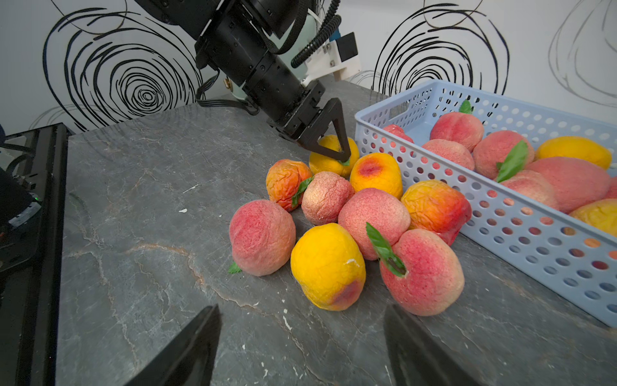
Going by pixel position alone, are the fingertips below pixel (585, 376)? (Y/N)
N
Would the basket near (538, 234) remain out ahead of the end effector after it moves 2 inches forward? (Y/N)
Y
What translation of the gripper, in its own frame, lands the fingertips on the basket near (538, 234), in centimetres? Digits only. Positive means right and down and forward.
(+22.8, +3.9, +10.9)
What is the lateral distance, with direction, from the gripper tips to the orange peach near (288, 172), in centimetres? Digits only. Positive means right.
-2.0
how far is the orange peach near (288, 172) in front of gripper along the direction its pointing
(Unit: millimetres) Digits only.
193
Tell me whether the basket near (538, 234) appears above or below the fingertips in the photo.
above
